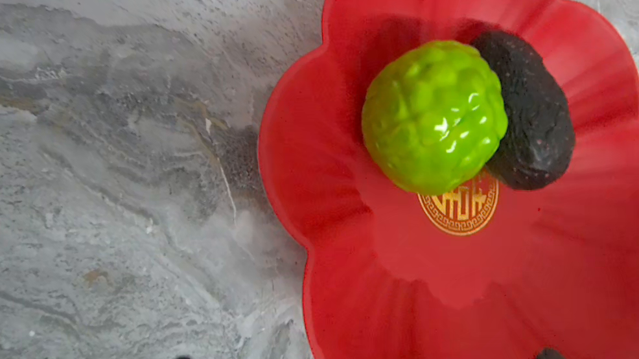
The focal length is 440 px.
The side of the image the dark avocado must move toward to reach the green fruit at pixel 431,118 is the left.
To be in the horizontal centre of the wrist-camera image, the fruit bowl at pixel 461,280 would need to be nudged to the left.
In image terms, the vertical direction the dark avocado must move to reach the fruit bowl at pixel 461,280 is down.
